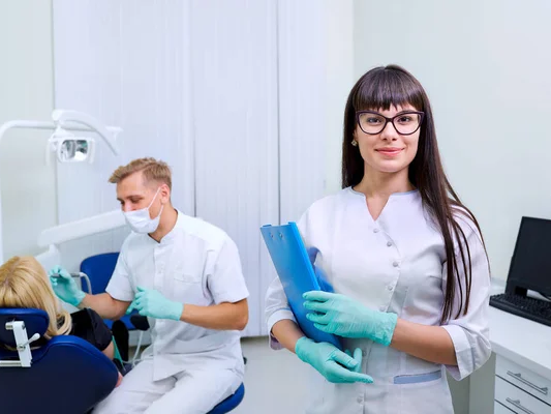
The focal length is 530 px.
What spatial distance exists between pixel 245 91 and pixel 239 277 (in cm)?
182

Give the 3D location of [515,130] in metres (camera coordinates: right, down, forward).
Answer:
(1.04, -0.33, 2.31)

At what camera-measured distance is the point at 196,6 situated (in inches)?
131

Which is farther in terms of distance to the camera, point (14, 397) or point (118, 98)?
point (118, 98)

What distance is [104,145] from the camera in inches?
126

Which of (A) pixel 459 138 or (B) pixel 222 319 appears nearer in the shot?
(B) pixel 222 319

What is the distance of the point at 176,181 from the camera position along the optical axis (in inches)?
132

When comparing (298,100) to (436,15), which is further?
(298,100)

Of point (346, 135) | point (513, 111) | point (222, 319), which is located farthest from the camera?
point (513, 111)

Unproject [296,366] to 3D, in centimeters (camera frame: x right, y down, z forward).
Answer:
(13, 99, 328)

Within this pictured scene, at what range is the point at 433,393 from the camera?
3.54 ft

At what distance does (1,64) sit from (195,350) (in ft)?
7.33

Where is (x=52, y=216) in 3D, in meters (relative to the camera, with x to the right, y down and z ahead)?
(-1.36, 0.06, 3.22)

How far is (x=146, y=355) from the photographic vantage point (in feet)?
6.46

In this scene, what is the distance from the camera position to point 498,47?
238cm

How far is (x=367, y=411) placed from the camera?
1084mm

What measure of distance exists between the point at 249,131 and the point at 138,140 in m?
0.71

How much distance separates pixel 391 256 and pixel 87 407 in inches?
37.8

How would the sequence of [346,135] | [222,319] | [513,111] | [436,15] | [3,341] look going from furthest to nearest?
1. [436,15]
2. [513,111]
3. [222,319]
4. [3,341]
5. [346,135]

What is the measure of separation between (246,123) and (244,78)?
29 cm

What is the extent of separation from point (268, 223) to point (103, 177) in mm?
1074

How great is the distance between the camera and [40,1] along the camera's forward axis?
122 inches

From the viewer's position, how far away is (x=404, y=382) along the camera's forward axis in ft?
3.48
